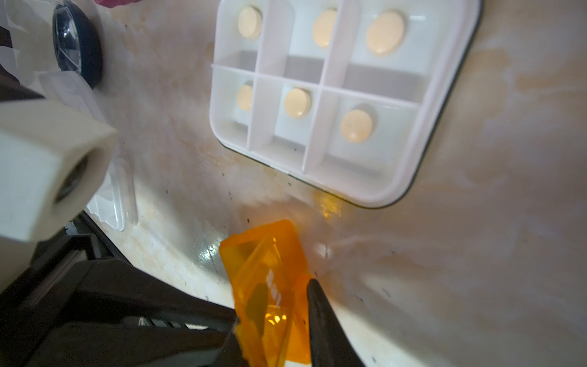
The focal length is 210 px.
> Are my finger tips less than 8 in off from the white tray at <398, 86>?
Yes.
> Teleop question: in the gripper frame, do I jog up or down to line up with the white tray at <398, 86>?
Up.
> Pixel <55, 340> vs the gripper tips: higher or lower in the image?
Lower.
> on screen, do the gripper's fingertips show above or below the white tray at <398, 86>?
Below.
